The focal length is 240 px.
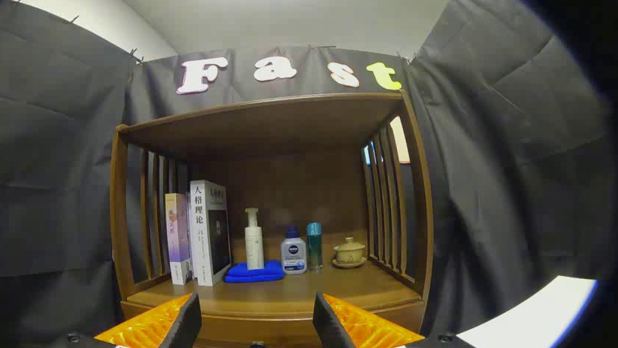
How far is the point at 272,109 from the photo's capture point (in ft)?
1.374

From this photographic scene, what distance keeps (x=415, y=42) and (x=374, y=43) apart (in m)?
0.446

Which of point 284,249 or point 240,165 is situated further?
point 240,165

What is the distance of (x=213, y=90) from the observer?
1224 mm

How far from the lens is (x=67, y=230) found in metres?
0.533

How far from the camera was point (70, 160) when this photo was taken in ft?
2.065

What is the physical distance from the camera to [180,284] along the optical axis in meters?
0.422

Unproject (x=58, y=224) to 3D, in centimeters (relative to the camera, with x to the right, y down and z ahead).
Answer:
(-88.9, 17.8, 50.3)

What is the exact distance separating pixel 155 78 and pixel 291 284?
1469mm

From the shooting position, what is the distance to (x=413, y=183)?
38.8 cm

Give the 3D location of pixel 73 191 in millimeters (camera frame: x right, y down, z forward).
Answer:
(-900, 42, 612)

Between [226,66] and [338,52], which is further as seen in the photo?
[338,52]

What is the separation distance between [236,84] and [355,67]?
0.848 meters

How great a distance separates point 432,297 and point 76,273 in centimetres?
158.8

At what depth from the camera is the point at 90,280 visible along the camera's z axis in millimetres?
527

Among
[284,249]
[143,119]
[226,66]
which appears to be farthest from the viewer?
[226,66]

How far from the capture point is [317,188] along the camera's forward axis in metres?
0.697
